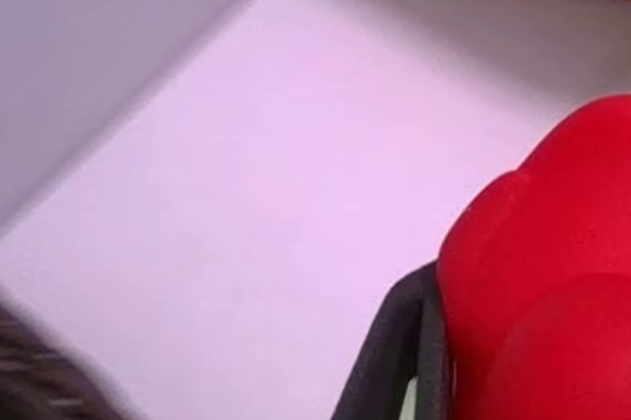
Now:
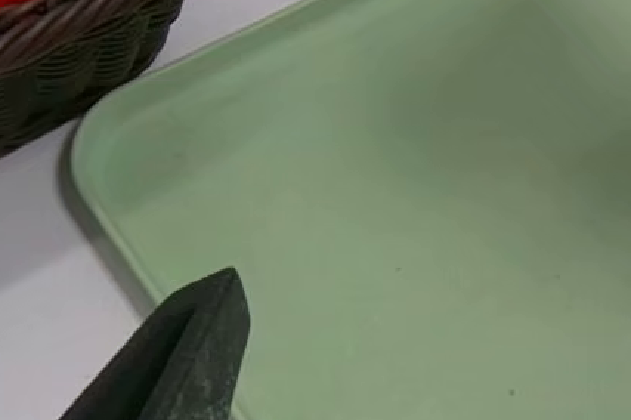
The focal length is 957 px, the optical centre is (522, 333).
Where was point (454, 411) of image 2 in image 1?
out of view
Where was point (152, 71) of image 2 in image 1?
out of view
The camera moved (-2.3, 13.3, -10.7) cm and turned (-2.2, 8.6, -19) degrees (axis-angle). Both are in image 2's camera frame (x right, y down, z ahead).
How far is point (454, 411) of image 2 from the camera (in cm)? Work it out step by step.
Same point in image 1: out of view, so can't triangulate
Depth ≈ 35.0 cm
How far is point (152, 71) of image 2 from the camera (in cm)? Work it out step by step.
Same point in image 1: out of view, so can't triangulate
Depth ≈ 36.8 cm
